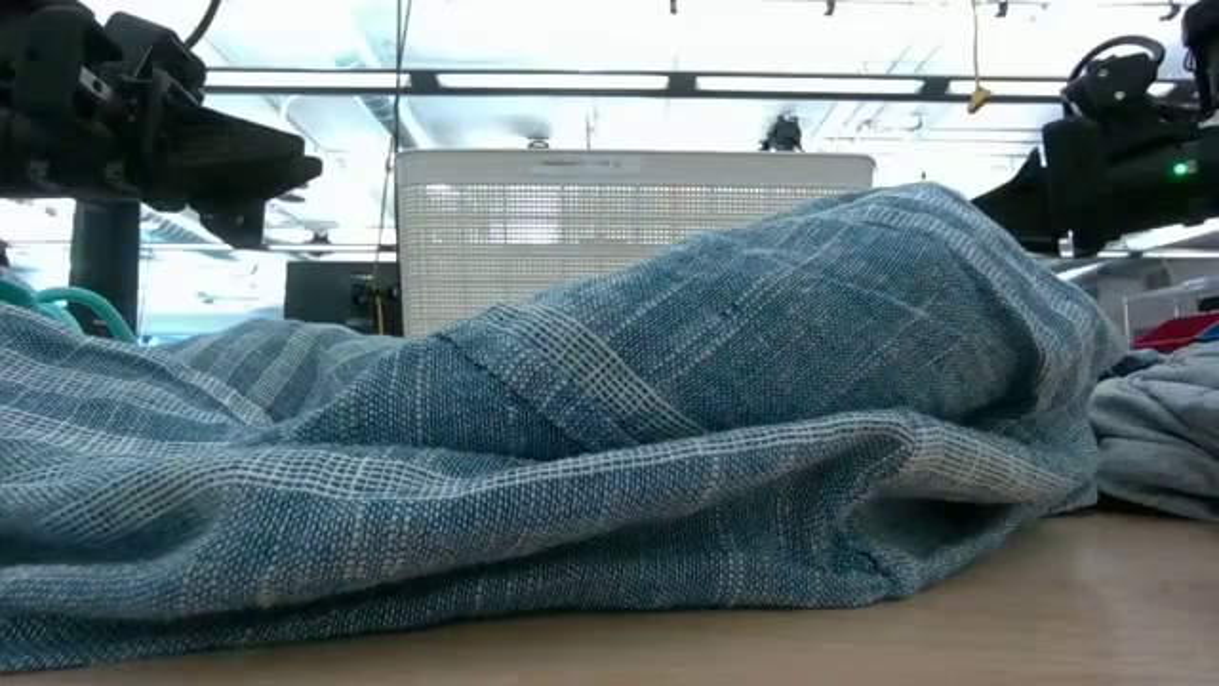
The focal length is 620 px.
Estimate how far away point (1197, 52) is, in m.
0.391
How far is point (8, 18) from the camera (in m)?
0.368
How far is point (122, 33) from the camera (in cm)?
37.6
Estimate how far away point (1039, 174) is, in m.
0.395
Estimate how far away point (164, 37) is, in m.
0.385
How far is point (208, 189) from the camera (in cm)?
41.0
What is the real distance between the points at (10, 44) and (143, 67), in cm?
7.3
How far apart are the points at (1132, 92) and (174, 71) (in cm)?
60.0
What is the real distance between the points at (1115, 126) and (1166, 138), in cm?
2.9
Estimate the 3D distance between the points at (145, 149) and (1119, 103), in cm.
57.3
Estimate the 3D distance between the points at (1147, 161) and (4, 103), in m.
0.693
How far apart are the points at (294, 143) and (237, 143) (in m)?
0.030
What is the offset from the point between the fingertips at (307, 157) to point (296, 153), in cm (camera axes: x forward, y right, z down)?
-1.6, 0.1, 0.3
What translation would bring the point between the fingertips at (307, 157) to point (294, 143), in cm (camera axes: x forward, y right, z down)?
-1.7, 0.0, -0.3
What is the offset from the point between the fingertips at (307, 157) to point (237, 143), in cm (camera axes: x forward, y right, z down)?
-2.7, -2.8, 0.0
